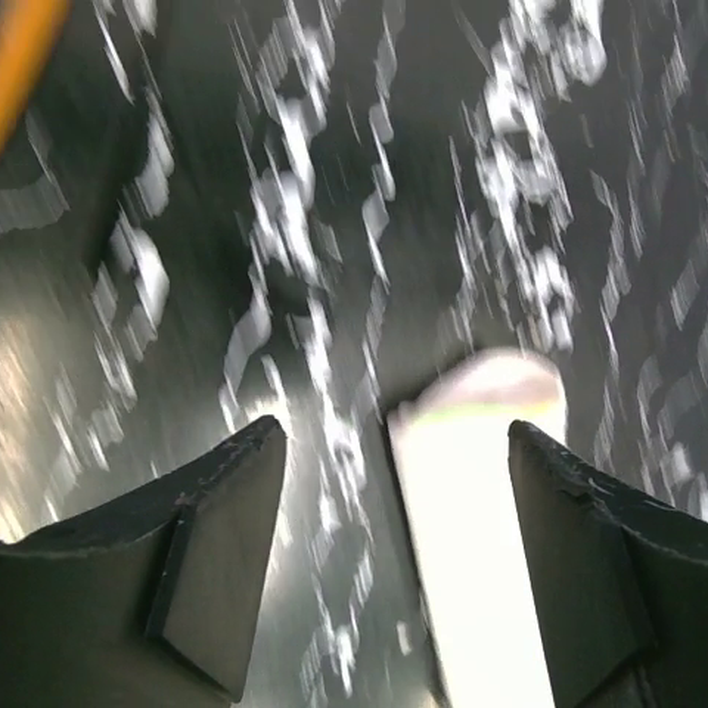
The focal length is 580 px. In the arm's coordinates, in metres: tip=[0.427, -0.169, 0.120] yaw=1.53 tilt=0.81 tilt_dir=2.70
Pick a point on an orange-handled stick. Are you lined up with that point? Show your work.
Orange-handled stick: at (27, 28)
Spot straight below the gripper: (307, 371)
Offset right in the image ~ -0.095 m
Offset up in the image ~ 0.121 m
Image right, in the arm's axes = (cos(yaw), sin(yaw)) = (cos(1.53), sin(1.53)) = (0.041, 0.999)
Image up, in the arm's axes = (-sin(yaw), cos(yaw)) = (-0.999, 0.041)
Move = offset right * image right + offset up * image up = -0.095 * (0.041, 0.999) + 0.121 * (-0.999, 0.041) = (-0.125, -0.090) m
Target = tip + move = (0.427, -0.169) + (-0.125, -0.090) = (0.302, -0.259) m
Distance to move = sqrt((-0.125)**2 + (-0.090)**2) = 0.154 m
Lined up (within 0.02 m)? 0.154 >= 0.02, so no
